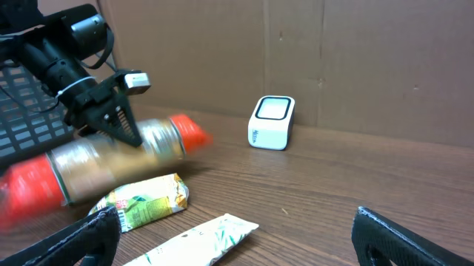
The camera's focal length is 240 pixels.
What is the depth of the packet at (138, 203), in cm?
37.4
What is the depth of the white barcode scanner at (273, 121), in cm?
53.9
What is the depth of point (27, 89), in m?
0.515
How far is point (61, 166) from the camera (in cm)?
33.6
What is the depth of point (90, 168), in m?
0.350
